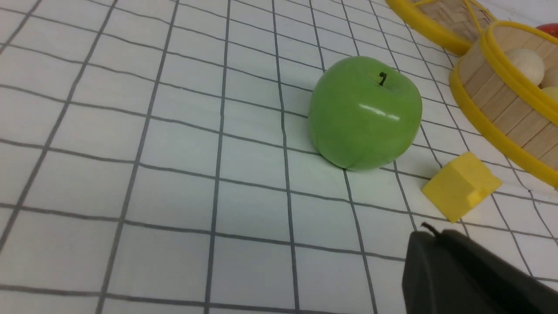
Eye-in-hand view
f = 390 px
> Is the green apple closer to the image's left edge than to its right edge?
No.
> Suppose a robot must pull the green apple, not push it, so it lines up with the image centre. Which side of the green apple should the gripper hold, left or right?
Left.
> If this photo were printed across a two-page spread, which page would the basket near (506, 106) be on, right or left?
Right.
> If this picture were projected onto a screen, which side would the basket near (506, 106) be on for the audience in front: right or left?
Right.
